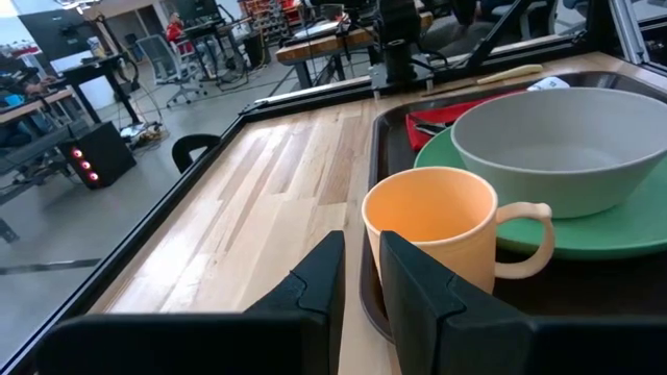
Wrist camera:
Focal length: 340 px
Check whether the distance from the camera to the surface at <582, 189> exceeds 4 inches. yes
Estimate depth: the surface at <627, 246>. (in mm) Close to 218 millimeters.
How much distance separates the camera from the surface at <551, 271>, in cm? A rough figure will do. The surface at <551, 271> sits about 25 centimeters away.
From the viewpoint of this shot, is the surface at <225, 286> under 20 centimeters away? no
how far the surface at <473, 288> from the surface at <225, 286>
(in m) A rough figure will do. Estimated: 0.31 meters.
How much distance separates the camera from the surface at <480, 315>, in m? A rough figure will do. The camera is 0.06 meters from the surface at <480, 315>.
